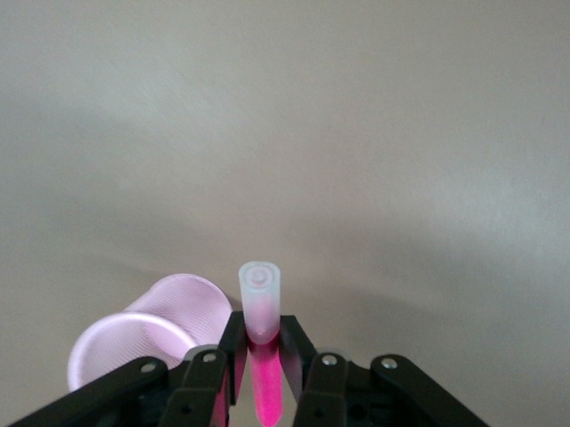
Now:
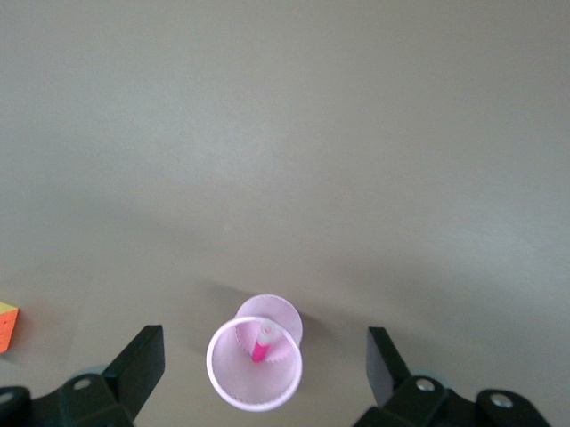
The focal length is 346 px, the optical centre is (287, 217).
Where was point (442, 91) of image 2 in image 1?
out of view
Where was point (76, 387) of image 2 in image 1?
on the gripper
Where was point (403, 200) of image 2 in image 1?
[363, 142]
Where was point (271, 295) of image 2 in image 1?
[188, 276]
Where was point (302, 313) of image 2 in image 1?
[231, 297]
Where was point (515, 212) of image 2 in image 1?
[514, 156]
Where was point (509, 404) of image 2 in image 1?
on the gripper
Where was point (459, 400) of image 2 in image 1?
on the gripper
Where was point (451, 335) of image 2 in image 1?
[425, 321]
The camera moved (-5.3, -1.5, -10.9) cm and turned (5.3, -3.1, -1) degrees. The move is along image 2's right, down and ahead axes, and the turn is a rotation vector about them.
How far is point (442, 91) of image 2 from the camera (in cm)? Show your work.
Same point in image 1: out of view, so can't triangulate
Estimated depth ≈ 38.5 cm
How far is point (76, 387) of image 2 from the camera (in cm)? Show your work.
Same point in image 1: it moves with the camera, so can't triangulate
Estimated depth ≈ 10.3 cm
